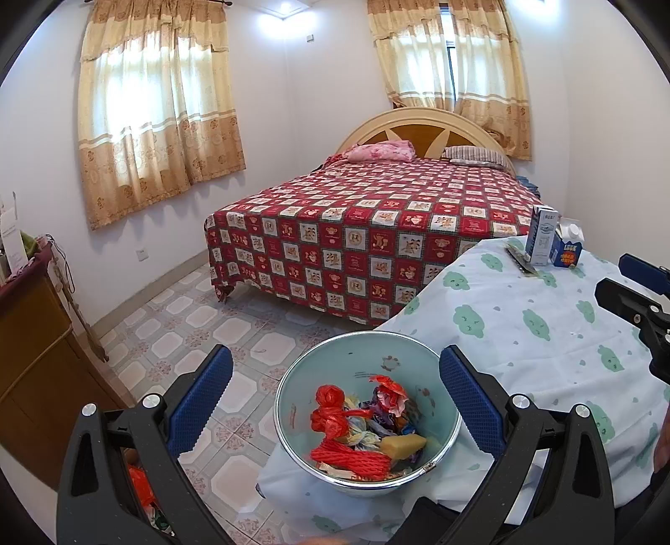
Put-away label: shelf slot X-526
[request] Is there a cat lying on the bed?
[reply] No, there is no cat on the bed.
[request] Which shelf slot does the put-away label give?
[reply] Slot X-526
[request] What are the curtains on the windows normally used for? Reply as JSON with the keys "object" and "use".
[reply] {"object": "curtains", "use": "covering windows to block light and give privacy"}
[request] Of point (282, 207) and the trash-filled bin near (436, 461), is the latter farther from the camera? Answer yes or no.
[reply] No
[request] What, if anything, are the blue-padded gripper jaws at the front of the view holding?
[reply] The gripper jaws are open and not holding anything.
[request] Between the trash-filled bin near (436, 461) and point (228, 213), how far is it? Reply in plain English.
[reply] Close to 1.25m.
